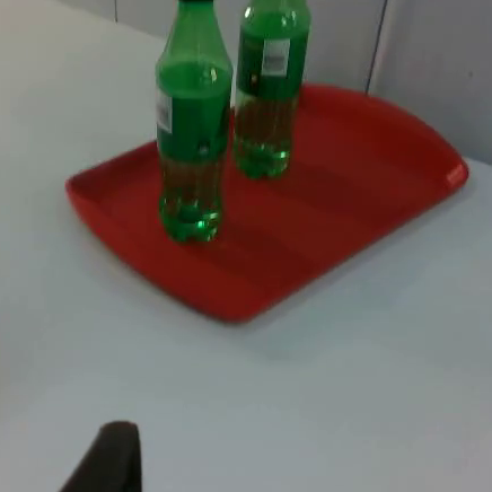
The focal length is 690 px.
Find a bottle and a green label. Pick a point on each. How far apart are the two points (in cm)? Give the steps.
Bottle: at (193, 70), depth ≈ 53.3 cm
Green label: at (271, 64), depth ≈ 62.8 cm
Offset across the image ≈ 8.1 cm
Depth offset = 62.8 - 53.3 = 9.5 cm
Total distance = √(offset across the image² + depth offset²) = √(8.1² + 9.5²) = 12.5 cm
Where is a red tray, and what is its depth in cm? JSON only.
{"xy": [371, 166], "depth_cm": 73.4}
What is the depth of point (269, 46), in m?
0.617
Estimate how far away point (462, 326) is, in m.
0.568
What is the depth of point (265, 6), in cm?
61.0
